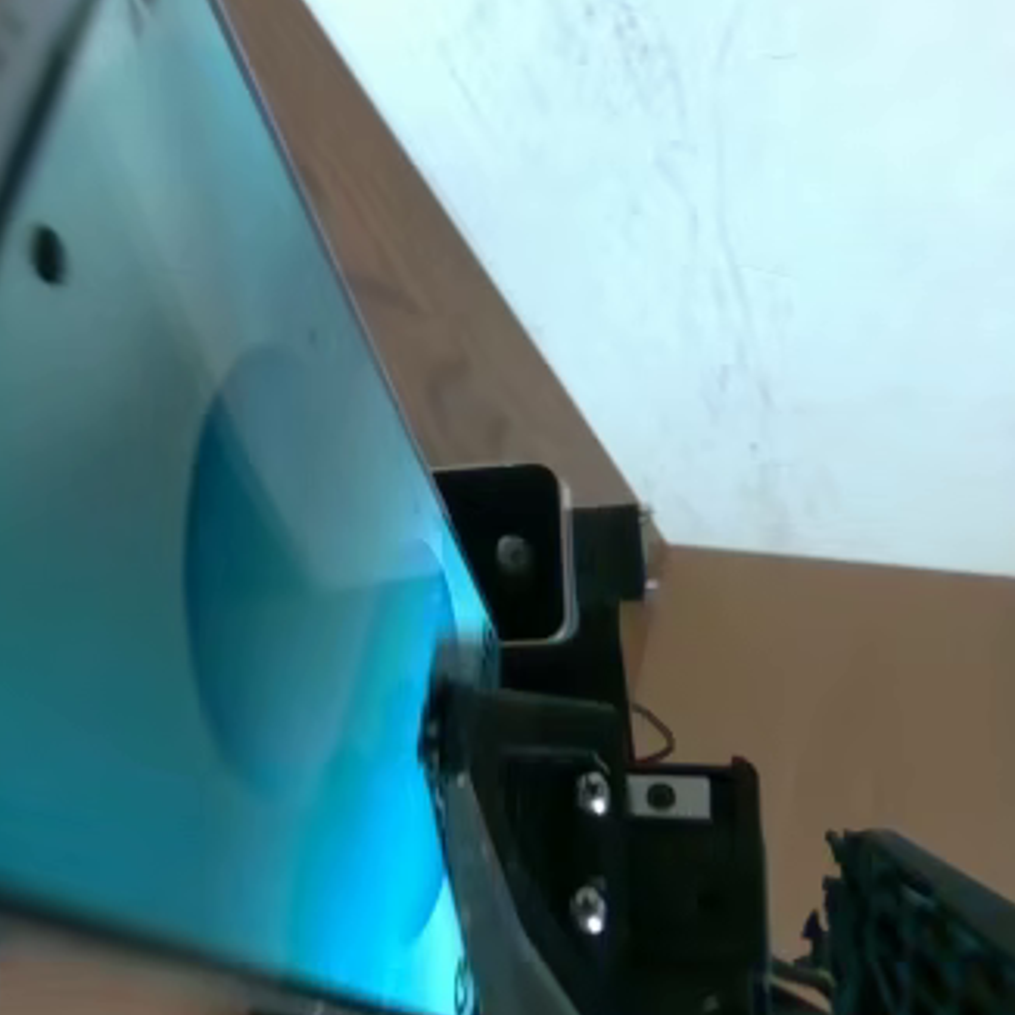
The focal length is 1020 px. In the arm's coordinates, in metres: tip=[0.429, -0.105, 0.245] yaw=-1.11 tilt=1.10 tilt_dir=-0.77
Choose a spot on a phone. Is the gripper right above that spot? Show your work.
Phone: at (98, 605)
Where the gripper would land: (324, 864)
Offset right in the picture ≈ -0.033 m
Offset up in the picture ≈ 0.033 m
Picture right, in the arm's axes = (cos(yaw), sin(yaw)) = (cos(-1.11), sin(-1.11)) = (0.445, -0.896)
Picture up, in the arm's axes = (-sin(yaw), cos(yaw)) = (0.896, 0.445)
Move = offset right · picture right + offset up · picture up = -0.033 · (0.445, -0.896) + 0.033 · (0.896, 0.445) = (0.015, 0.044) m
Goal = tip + move = (0.429, -0.105) + (0.015, 0.044) = (0.444, -0.061) m
Distance to move = √(0.015² + 0.044²) = 0.046 m
Lined up (within 0.02 m)? 0.046 ≥ 0.02, so no
